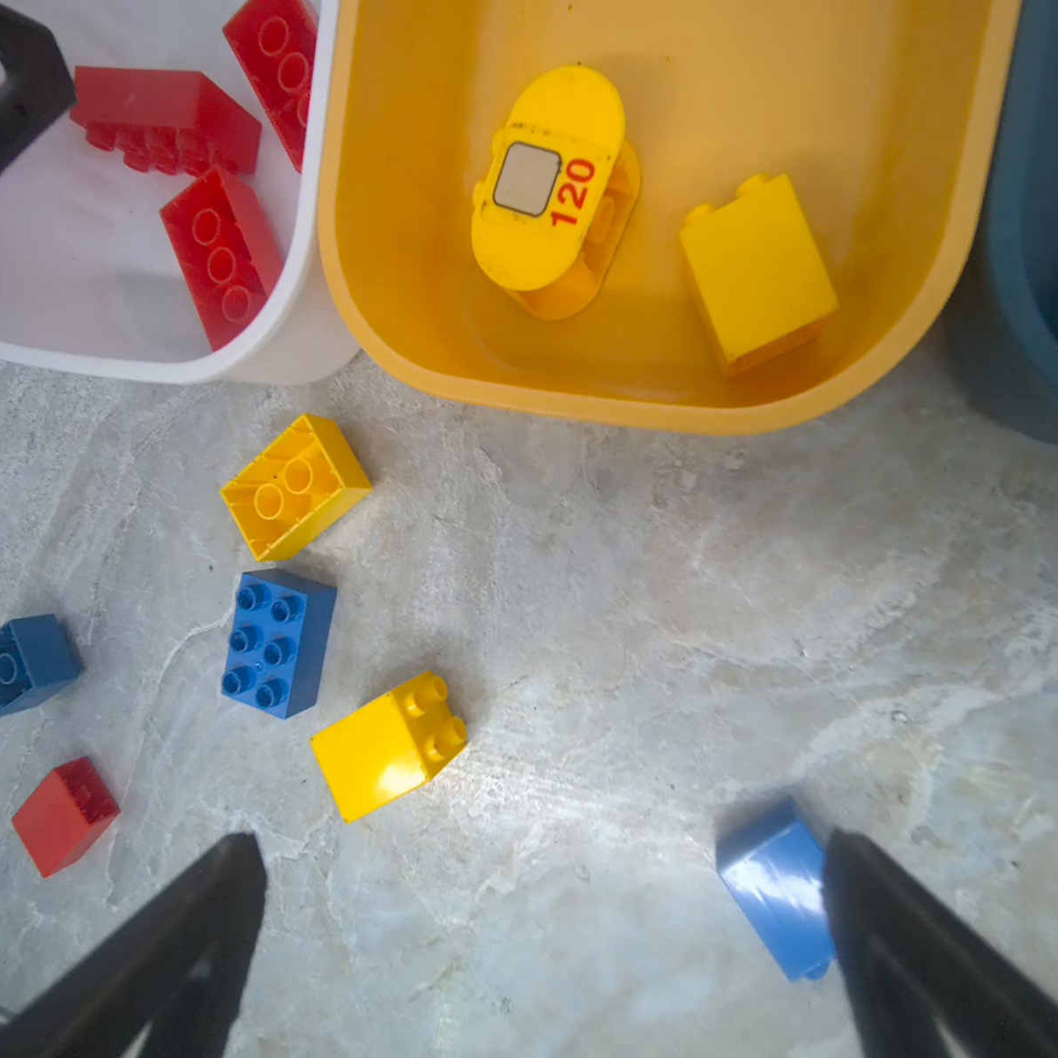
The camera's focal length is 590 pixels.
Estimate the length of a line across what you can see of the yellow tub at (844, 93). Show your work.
True span ≈ 16.1 cm
Edges: (319, 216), (976, 216)
Span in pixels = 976 - 319 = 657 px
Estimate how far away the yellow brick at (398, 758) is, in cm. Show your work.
True span ≈ 3.1 cm
Edges: (369, 704), (414, 788)
Span in pixels = √((414 - 369)² + (788 - 704)²) = 95 px
Depth = focal length × true span / span in pixels = 590 × 3.1 / 95 = 19.3 cm
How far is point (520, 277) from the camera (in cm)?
18.5
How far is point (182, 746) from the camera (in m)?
0.268
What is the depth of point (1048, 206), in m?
0.173
